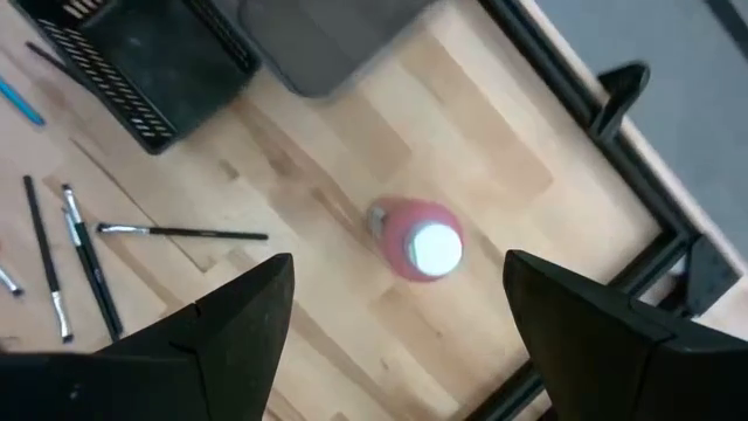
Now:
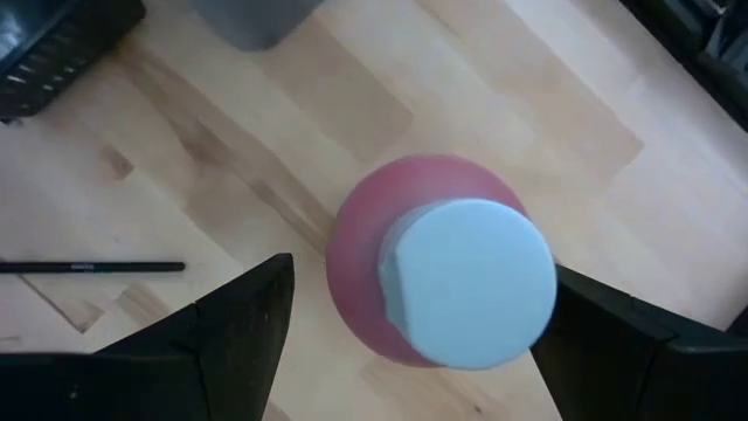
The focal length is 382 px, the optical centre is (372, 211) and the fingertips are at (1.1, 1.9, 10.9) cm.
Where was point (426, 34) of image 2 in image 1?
[425, 102]
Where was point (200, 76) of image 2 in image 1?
[283, 120]
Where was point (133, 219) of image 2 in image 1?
[238, 206]
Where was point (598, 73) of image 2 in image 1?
[530, 133]
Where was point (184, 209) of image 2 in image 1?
[268, 203]
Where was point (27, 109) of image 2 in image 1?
[178, 136]
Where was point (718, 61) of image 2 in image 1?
[598, 136]
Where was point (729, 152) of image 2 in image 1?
[607, 189]
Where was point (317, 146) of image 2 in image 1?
[354, 170]
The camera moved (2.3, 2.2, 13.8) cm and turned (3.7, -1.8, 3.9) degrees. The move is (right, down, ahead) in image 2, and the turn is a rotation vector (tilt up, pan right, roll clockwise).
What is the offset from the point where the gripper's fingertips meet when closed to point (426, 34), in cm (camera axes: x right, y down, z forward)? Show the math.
Same point in image 1: (425, 102)
Lens distortion: small
Without the rotation = (425, 102) rotated by (-3.7, 1.8, -3.9) degrees = (430, 124)
Parallax in y = 124 - 34 = 90 px
Pixels from centre = 124 - 211 = -87 px
Depth = (focal length * move down - pixels from centre * move ahead) / parallax = (382 * 2.2 - (-87) * 13.8) / 90 = (840.4 - (-1200.6)) / 90 = 2041 / 90 = 22.7 cm
Right of the camera = (x - centre x) * depth / focal length = (426 - 372) * 22.7 / 382 = 3.2 cm
Down from the camera = (y - centre y) * depth / focal length = (34 - 211) * 22.7 / 382 = -10.5 cm
From the fingertips = (right, down, depth) - fingertips = (3.2, -10.5, 22.7) - (1.1, 1.9, 10.9) = (2.1, -12.4, 11.8) cm
Would the fingertips close on that exact spot? no
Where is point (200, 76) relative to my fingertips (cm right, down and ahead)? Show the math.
Same point in image 1: (283, 120)
Lens distortion: small
Without the rotation = (283, 120) rotated by (-3.7, 1.8, -3.9) degrees = (292, 152)
Parallax in x = 292 - 200 = 92 px
Pixels from centre = 292 - 372 = -80 px
Depth = (focal length * move right - pixels from centre * move ahead) / parallax = (382 * 2.3 - (-80) * 13.8) / 92 = (878.6 - (-1104)) / 92 = 1982.6 / 92 = 21.6 cm
Right of the camera = (x - centre x) * depth / focal length = (200 - 372) * 21.6 / 382 = -9.7 cm
Down from the camera = (y - centre y) * depth / focal length = (76 - 211) * 21.6 / 382 = -7.6 cm
From the fingertips = (right, down, depth) - fingertips = (-9.7, -7.6, 21.6) - (1.1, 1.9, 10.9) = (-10.8, -9.5, 10.7) cm
Would the fingertips close on that exact spot? no
